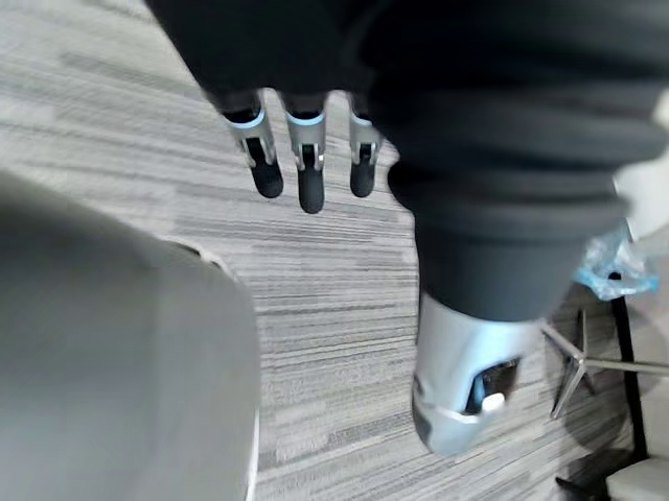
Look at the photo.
Compute the depth of the spot at x=10, y=380 in camera coordinates. -> I'd say 0.078 m.
Which is the more distant of the spot at x=134, y=313 and the spot at x=372, y=317? -> The spot at x=372, y=317, by depth.
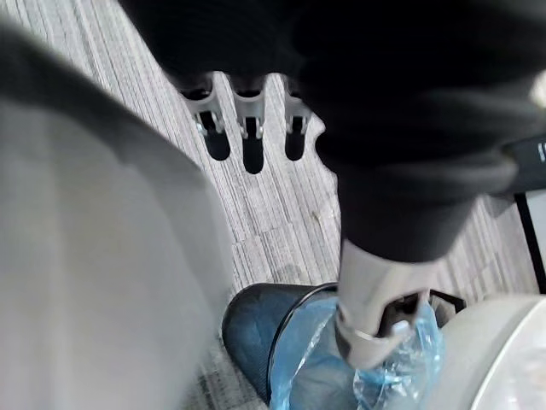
Compute the depth of the spot at x=55, y=143 in camera coordinates. -> I'd say 0.106 m.
Which is the more distant of the spot at x=247, y=125 and the spot at x=199, y=101? -> The spot at x=247, y=125, by depth.
